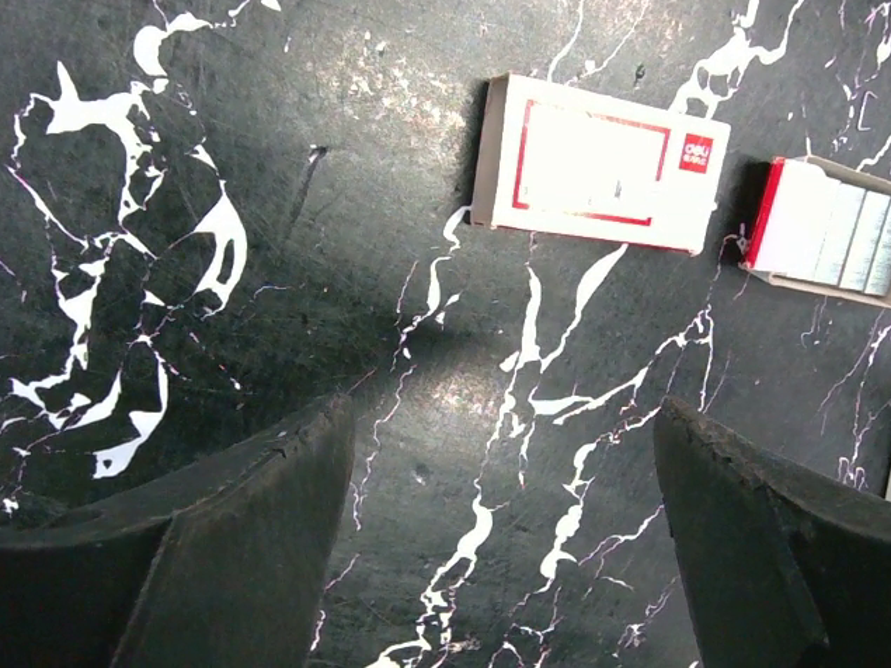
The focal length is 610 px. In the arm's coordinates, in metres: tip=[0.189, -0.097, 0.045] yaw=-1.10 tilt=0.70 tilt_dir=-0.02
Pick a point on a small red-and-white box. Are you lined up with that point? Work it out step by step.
Small red-and-white box: at (598, 166)
Going straight down, the gripper lands at: (460, 367)
Gap right in the picture ~ 0.034 m
Gap up in the picture ~ 0.057 m
Picture right, in the arm's axes = (cos(yaw), sin(yaw)) = (cos(-1.10), sin(-1.10)) = (0.454, -0.891)
Picture up, in the arm's axes = (-sin(yaw), cos(yaw)) = (0.891, 0.454)
Move = gap right * picture right + gap up * picture up = 0.034 * (0.454, -0.891) + 0.057 * (0.891, 0.454) = (0.066, -0.004) m
New position = tip + move = (0.189, -0.097) + (0.066, -0.004) = (0.255, -0.101) m
Distance to move = sqrt(0.066**2 + (-0.004)**2) = 0.066 m
Lined up (within 0.02 m)? 0.066 >= 0.02, so no
